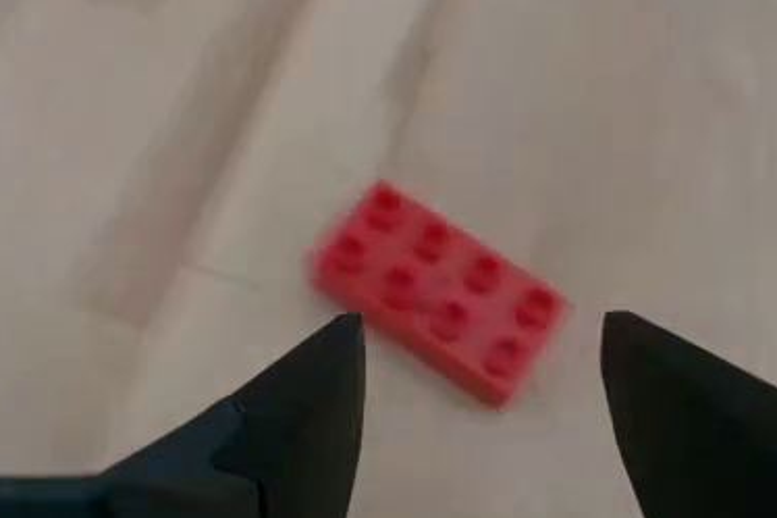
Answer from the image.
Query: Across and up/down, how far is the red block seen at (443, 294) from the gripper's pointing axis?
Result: 4 millimeters to the left / 23 millimeters down
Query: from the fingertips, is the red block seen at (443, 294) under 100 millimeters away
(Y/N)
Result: Y
